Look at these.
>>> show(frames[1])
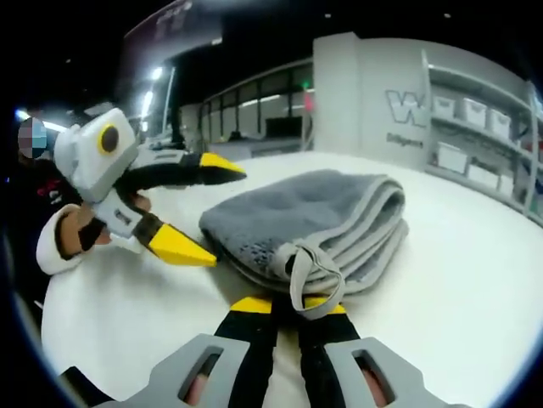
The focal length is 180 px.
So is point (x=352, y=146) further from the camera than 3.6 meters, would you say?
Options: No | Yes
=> No
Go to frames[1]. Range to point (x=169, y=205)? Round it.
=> 0.3 meters
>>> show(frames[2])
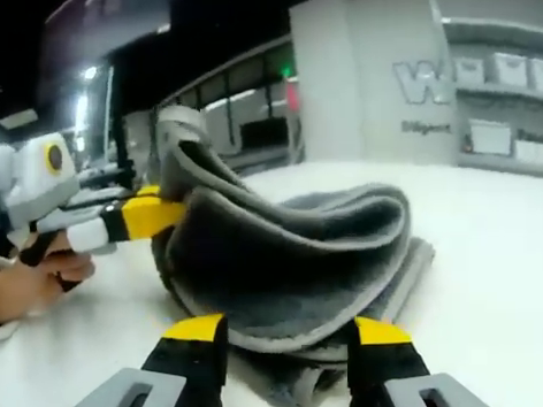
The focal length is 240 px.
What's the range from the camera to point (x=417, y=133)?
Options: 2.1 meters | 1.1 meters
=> 2.1 meters
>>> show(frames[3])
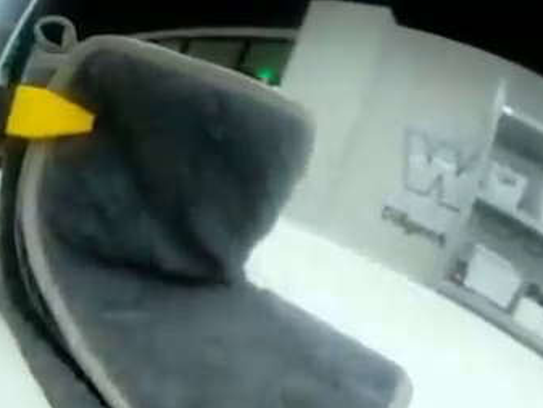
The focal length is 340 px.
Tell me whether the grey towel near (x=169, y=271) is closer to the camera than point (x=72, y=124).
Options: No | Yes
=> No
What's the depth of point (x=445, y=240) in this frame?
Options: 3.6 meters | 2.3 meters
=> 2.3 meters
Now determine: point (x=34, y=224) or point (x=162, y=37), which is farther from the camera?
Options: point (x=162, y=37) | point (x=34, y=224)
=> point (x=162, y=37)
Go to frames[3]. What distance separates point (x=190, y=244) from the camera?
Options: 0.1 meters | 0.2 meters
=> 0.2 meters
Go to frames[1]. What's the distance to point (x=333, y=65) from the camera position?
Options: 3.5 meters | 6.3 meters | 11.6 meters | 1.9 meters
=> 1.9 meters
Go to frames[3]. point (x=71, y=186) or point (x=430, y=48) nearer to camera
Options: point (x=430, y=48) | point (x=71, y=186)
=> point (x=71, y=186)
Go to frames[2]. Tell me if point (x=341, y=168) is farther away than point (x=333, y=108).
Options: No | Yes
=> No
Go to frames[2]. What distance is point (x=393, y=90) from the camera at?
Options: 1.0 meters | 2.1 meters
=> 2.1 meters
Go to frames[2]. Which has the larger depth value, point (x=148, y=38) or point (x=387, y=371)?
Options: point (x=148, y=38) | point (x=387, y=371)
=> point (x=148, y=38)
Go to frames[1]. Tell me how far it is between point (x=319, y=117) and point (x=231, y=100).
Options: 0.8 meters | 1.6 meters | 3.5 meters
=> 3.5 meters
